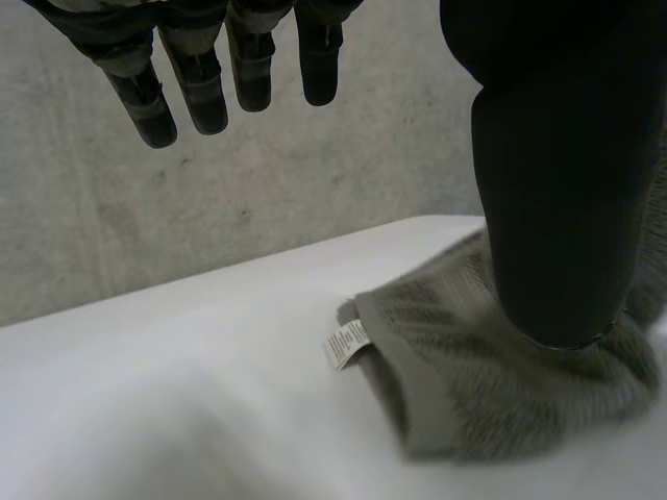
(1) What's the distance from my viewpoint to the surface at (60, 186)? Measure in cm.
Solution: That's 49.3 cm.
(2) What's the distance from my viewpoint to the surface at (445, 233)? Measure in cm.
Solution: That's 69.9 cm.
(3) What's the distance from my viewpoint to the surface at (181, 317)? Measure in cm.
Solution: That's 41.0 cm.
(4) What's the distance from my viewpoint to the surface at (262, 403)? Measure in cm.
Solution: That's 24.9 cm.
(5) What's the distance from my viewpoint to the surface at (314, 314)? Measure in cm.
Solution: That's 39.0 cm.
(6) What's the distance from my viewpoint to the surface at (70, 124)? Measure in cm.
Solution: That's 49.2 cm.
